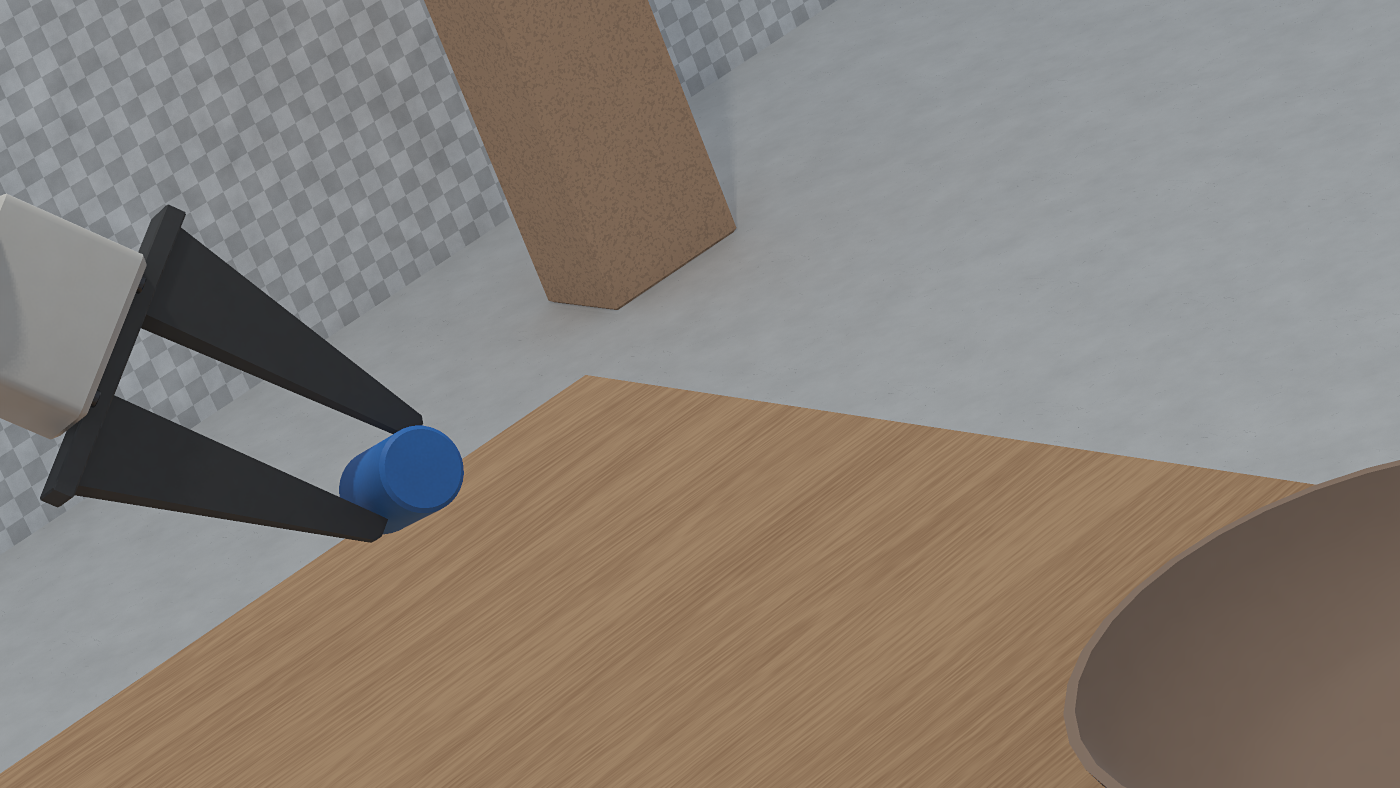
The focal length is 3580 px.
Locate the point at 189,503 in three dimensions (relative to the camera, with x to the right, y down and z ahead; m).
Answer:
(-0.137, 0.029, 0.961)

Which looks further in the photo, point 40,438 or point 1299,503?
point 40,438

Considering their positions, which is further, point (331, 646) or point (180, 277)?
point (331, 646)

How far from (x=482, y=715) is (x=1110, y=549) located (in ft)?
0.67

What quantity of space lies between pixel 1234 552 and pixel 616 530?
31.2 centimetres

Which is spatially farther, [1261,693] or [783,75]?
[783,75]

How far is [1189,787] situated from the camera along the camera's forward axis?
0.90 metres

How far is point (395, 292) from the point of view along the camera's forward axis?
4399 mm

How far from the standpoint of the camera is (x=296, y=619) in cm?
124.2

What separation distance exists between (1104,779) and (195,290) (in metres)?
0.29

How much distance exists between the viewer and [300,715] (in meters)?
1.17

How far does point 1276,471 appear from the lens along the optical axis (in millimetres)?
3131

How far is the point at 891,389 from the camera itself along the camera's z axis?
3591 millimetres

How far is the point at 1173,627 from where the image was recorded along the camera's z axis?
940 millimetres

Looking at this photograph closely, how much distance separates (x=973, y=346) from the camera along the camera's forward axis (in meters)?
3.61

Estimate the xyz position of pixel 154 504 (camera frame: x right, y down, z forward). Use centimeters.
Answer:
(-14.7, 3.0, 96.4)

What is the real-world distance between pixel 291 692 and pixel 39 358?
27.5cm
